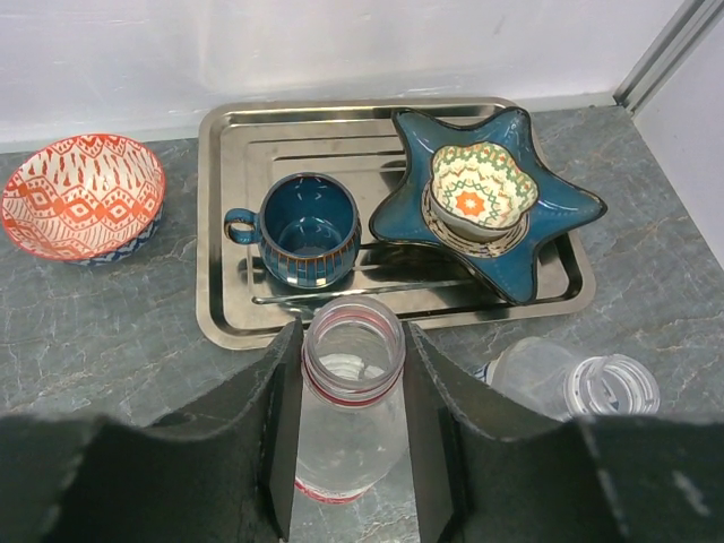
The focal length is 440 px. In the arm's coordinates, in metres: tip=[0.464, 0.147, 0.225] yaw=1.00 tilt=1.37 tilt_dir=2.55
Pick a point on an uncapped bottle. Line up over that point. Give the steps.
Uncapped bottle: pixel (345, 441)
Going straight down, the gripper lands at: (354, 334)
Offset right in the image ~ 0.000 m
Offset up in the image ~ -0.029 m
Image right, in the arm's axes = (cos(yaw), sin(yaw)) = (cos(1.00), sin(1.00)) = (0.540, 0.841)
Image up, in the arm's axes = (-sin(yaw), cos(yaw)) = (-0.841, 0.540)
Move = offset right * image right + offset up * image up = 0.000 * (0.540, 0.841) + (-0.029) * (-0.841, 0.540) = (0.024, -0.016) m
Target = tip + move = (0.464, 0.147) + (0.024, -0.016) = (0.488, 0.131) m
Length of the move = sqrt(0.024**2 + (-0.016)**2) = 0.029 m
Lined up to begin with (within 0.02 m)? 0.029 >= 0.02, so no
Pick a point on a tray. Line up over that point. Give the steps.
Tray: pixel (208, 225)
Going straight down, the gripper lands at: (354, 334)
Offset right in the image ~ -0.113 m
Offset up in the image ~ 0.169 m
Image right, in the arm's axes = (cos(yaw), sin(yaw)) = (cos(1.00), sin(1.00)) = (0.540, 0.841)
Image up, in the arm's axes = (-sin(yaw), cos(yaw)) = (-0.841, 0.540)
Move = offset right * image right + offset up * image up = -0.113 * (0.540, 0.841) + 0.169 * (-0.841, 0.540) = (-0.203, -0.004) m
Target = tip + move = (0.464, 0.147) + (-0.203, -0.004) = (0.261, 0.143) m
Length of the move = sqrt((-0.203)**2 + (-0.004)**2) = 0.203 m
Lined up to begin with (within 0.02 m)? 0.203 >= 0.02, so no
